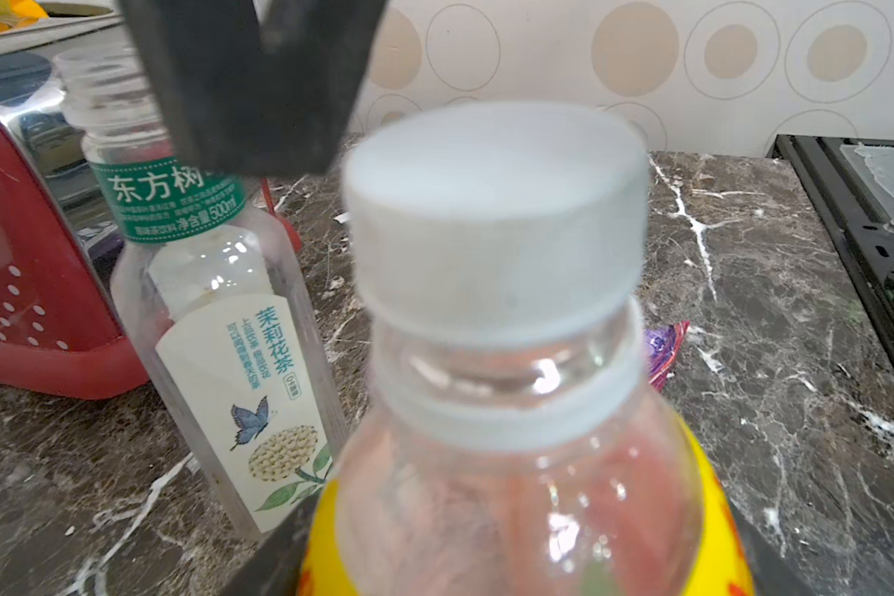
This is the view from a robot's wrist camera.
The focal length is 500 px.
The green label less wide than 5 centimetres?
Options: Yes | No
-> Yes
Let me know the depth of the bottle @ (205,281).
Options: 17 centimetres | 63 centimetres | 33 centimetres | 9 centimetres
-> 17 centimetres
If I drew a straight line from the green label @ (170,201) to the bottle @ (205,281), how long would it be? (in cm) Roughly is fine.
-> 3 centimetres
